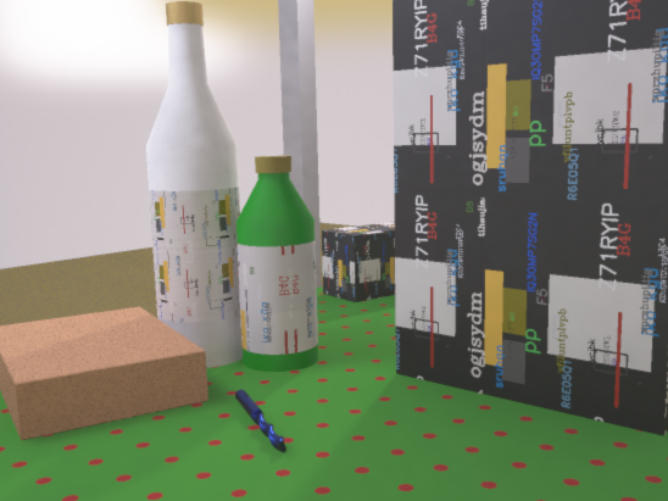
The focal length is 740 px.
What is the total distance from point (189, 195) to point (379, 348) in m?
0.22

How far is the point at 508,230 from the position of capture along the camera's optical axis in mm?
513

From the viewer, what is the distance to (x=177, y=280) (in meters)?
0.61

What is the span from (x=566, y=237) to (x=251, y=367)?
280 mm

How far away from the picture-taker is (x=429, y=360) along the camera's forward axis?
0.57 metres

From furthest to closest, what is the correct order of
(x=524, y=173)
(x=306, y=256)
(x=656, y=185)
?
(x=306, y=256) → (x=524, y=173) → (x=656, y=185)

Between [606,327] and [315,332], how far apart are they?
0.24 m

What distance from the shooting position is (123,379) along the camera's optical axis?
511mm

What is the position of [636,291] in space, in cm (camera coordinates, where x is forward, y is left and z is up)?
(46.1, -19.0, -2.6)

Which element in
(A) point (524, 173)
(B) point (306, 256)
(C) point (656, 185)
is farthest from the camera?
(B) point (306, 256)

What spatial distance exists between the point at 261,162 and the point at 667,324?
326 millimetres

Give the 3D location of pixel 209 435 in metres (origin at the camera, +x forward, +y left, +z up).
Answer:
(0.482, 0.082, -0.121)

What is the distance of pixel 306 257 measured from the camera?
60.7 centimetres

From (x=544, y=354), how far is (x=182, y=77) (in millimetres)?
358

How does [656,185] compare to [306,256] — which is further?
[306,256]

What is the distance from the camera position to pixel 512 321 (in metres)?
0.52

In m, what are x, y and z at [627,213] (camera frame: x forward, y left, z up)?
(0.458, -0.183, 0.023)

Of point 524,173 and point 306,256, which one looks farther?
point 306,256

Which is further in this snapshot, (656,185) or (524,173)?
(524,173)

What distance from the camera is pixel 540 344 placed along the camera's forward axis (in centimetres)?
50.8

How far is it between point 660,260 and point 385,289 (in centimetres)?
44.9

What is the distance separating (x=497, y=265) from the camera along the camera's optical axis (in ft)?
1.71

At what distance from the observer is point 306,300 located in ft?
2.00
